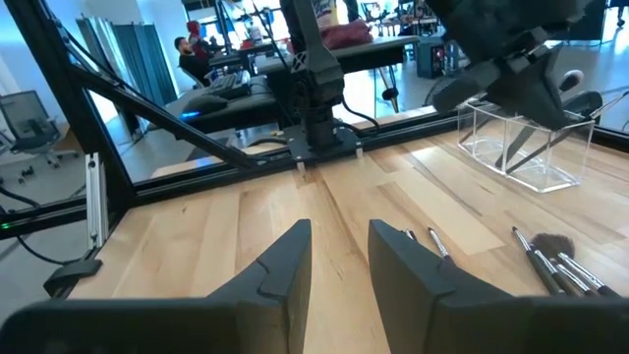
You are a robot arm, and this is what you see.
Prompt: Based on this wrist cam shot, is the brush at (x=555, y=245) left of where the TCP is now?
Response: No.

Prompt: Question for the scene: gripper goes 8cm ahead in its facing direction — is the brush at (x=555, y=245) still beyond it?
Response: Yes.

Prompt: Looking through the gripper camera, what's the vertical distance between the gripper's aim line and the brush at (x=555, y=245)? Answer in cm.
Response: Down: 10.5cm.

